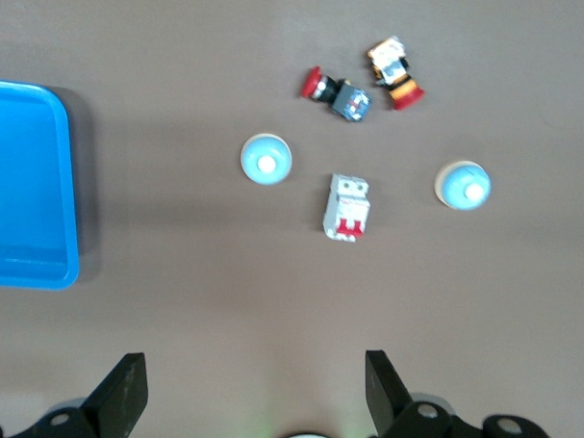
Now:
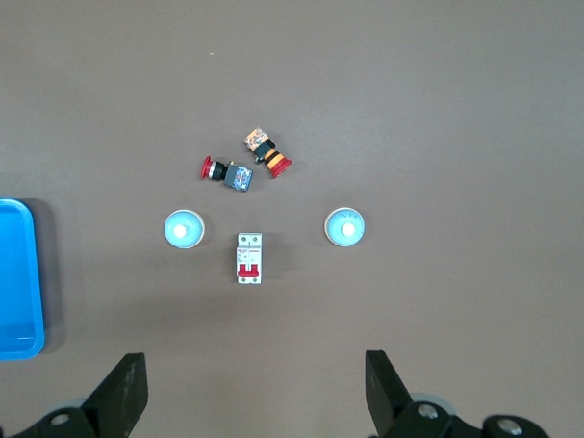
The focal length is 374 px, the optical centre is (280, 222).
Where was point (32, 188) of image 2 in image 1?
[63, 72]
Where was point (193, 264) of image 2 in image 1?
[269, 203]
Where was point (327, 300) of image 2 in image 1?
[416, 265]
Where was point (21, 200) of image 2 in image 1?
[51, 90]
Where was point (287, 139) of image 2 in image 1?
[420, 58]
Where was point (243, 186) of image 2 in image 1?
[356, 116]
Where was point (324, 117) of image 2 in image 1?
[478, 36]
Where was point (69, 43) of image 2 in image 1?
out of view
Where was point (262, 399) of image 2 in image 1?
[318, 356]
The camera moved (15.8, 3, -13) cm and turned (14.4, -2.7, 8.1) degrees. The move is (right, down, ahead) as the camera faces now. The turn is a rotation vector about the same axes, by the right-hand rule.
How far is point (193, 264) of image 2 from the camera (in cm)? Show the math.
Match in image 1: (269, 203)
Lens distortion: small
Corrected for the turn = (269, 203) rotated by (-14.4, 2.7, -8.1) degrees = (291, 298)
Disparity in x = 291 − 193 = 98 px
Pixels from centre = 291 − 280 = 11 px
Depth = (focal length × move right − pixels from centre × move ahead) ÷ disparity = (374 × 15.8 − 11 × (-13)) ÷ 98 = (5909.2 − (-143)) ÷ 98 = 6052.2 ÷ 98 = 61.8 cm
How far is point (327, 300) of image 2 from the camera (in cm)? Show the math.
Match in image 1: (416, 265)
Lens distortion: small
Corrected for the turn = (416, 265) rotated by (-14.4, 2.7, -8.1) degrees = (457, 344)
Disparity in x = 457 − 327 = 130 px
Pixels from centre = 457 − 280 = 177 px
Depth = (focal length × move right − pixels from centre × move ahead) ÷ disparity = (374 × 15.8 − 177 × (-13)) ÷ 130 = (5909.2 − (-2301)) ÷ 130 = 8210.2 ÷ 130 = 63.2 cm
